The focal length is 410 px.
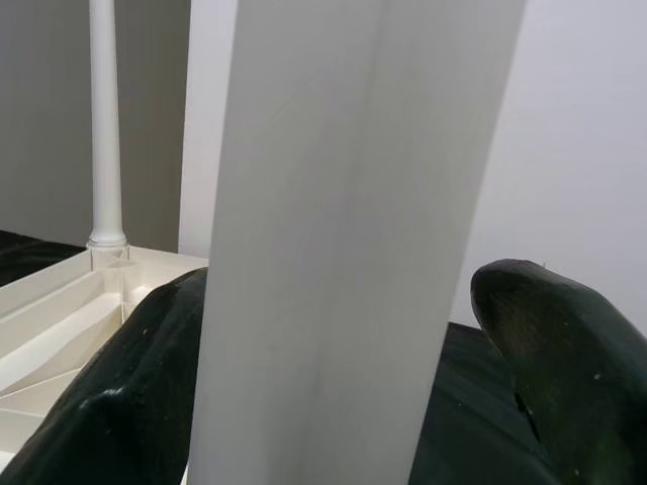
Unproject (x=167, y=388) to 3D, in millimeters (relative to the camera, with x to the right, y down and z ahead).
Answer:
(-24, 23, 64)

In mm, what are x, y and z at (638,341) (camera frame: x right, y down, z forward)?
(48, 16, 62)

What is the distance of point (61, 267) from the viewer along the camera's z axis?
538 millimetres

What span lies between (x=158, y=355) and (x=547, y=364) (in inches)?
2.54

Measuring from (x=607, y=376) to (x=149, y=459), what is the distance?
0.069 meters

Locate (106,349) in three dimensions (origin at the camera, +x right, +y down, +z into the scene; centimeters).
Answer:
(-3.4, 1.8, 6.5)

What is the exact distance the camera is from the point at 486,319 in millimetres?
92

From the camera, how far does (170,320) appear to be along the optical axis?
6.7 centimetres

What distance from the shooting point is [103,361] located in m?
0.062

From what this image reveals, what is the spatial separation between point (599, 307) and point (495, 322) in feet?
0.075

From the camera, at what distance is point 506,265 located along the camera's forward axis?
0.091 meters

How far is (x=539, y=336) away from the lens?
0.240 feet

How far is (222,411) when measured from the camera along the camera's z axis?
70 millimetres

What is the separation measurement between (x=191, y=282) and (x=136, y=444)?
0.028m

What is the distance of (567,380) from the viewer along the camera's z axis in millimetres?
66

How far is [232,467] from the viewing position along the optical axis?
6.9 centimetres

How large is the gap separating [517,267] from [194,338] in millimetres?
67

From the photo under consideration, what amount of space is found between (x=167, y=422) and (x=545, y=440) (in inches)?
2.53
